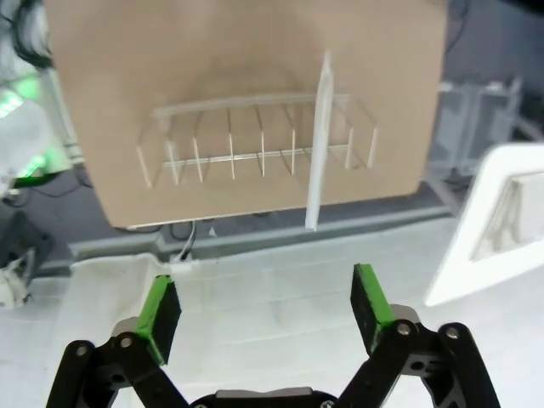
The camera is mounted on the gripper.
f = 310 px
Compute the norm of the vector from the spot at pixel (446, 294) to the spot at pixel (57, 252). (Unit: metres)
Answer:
Around 2.12 m.
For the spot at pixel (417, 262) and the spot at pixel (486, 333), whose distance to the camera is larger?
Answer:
The spot at pixel (417, 262) is farther.
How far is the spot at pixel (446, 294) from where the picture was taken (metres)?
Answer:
0.87 m or so.
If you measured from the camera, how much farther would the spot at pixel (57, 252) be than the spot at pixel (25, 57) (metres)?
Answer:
About 1.27 m further away.
